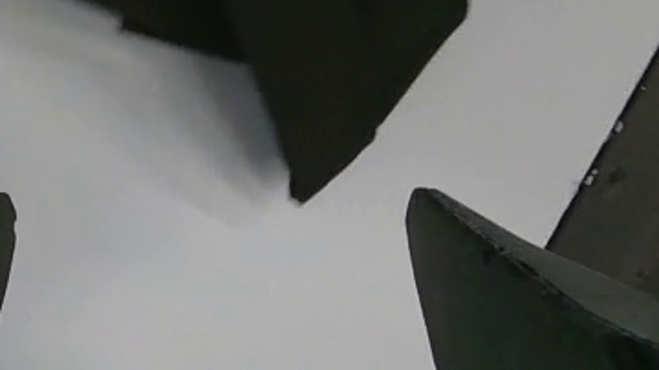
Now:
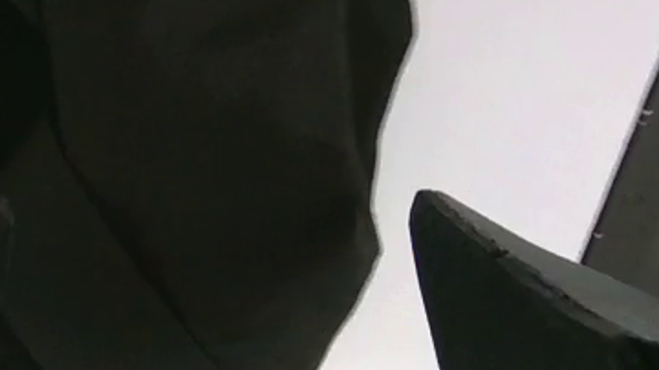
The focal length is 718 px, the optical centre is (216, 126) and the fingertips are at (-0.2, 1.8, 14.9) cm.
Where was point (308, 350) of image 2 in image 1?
[412, 62]
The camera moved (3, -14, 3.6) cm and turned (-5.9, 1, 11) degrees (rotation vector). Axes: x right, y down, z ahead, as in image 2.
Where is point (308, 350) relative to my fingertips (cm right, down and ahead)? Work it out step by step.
In image 1: (412, 62)
Lens distortion: small
With the camera's turn undone = (412, 62) rotated by (5.9, -1, -11) degrees = (379, -48)
Shift in y = -48 - 350 = -398 px
Pixels from centre = -48 - 126 = -174 px
Depth = (focal length * move down - pixels from centre * move ahead) / shift = (718 * (-14) - (-174) * 3.6) / (-398) = (-10052 - (-626.4)) / (-398) = -9425.6 / (-398) = 23.7 cm
Right of the camera = (x - centre x) * depth / focal length = (308 - 216) * 23.7 / 718 = 3.0 cm
Down from the camera = (y - centre y) * depth / focal length = (350 - 126) * 23.7 / 718 = 7.4 cm
Offset = (right, down, depth) - fingertips = (3.0, 7.4, 23.7) - (-0.2, 1.8, 14.9) = (3.2, 5.6, 8.8) cm
Is that point where the fingertips would close? no
